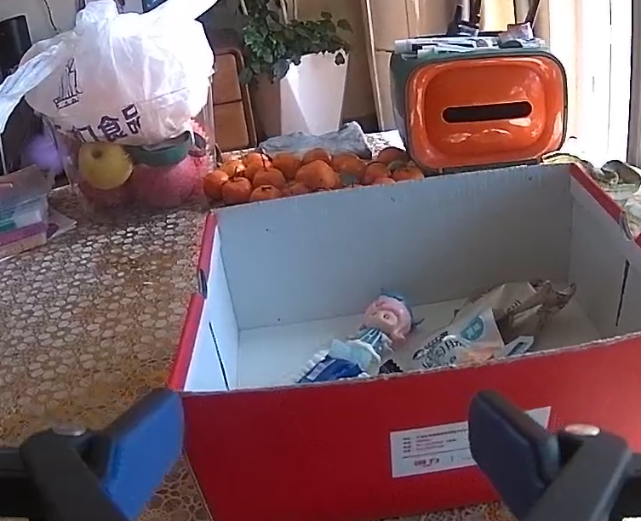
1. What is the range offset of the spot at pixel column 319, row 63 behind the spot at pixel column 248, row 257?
About 132.6 cm.
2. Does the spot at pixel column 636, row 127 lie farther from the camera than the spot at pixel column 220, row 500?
Yes.
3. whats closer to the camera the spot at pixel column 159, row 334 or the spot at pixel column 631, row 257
The spot at pixel column 631, row 257.
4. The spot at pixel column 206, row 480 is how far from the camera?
About 30.6 cm.
